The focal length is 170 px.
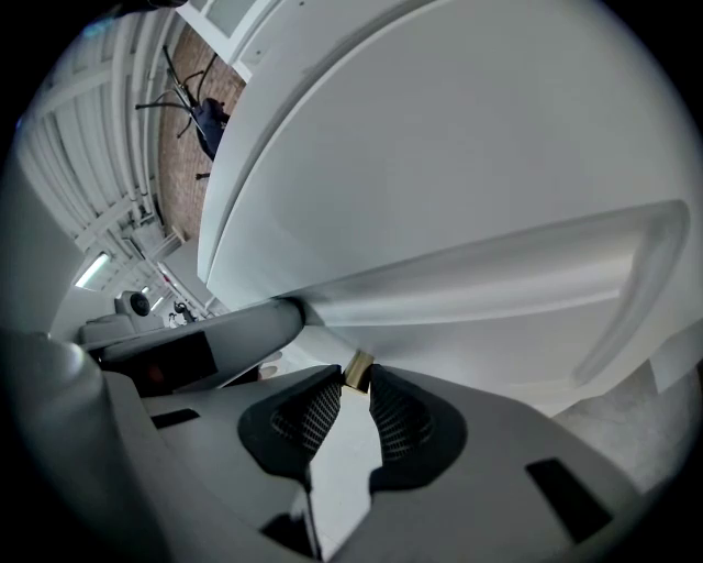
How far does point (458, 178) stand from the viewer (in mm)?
24

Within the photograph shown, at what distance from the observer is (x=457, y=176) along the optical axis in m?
0.024
